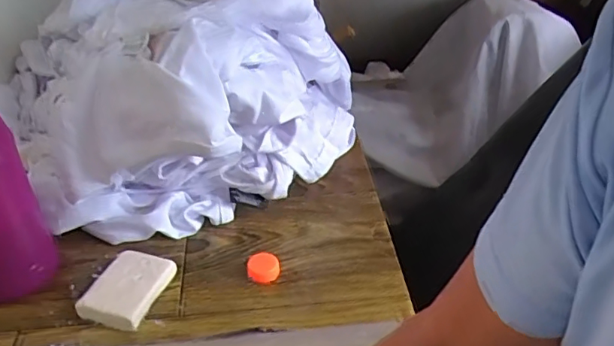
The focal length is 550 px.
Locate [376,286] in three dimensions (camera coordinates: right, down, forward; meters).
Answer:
(0.069, 0.113, 0.543)

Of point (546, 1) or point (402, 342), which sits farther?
point (546, 1)

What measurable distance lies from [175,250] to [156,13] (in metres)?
0.248

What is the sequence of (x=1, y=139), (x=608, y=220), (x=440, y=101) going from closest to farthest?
(x=608, y=220)
(x=1, y=139)
(x=440, y=101)

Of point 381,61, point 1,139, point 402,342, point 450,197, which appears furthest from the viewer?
point 381,61

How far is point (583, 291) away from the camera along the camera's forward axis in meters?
0.232

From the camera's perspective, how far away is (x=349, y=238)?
0.607 m

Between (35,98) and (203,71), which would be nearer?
(203,71)

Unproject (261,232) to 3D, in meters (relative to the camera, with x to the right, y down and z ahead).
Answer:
(-0.050, 0.066, 0.610)

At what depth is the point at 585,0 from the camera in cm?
142.4

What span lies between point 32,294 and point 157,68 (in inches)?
9.93

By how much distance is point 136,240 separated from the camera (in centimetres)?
59.4

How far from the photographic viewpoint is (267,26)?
1.972 ft

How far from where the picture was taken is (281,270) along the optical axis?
1.830 ft

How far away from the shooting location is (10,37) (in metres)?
0.757

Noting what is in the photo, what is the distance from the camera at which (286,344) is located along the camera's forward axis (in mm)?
482

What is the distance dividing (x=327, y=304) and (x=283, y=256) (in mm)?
77

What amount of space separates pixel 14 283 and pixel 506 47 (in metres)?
1.087

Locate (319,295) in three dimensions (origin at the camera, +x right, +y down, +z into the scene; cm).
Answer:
(1.2, 11.9, 53.4)

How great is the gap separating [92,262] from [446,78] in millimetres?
963

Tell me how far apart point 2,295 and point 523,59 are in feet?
3.665

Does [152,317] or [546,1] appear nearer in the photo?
[152,317]

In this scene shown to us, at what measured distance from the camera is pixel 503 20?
123.5cm
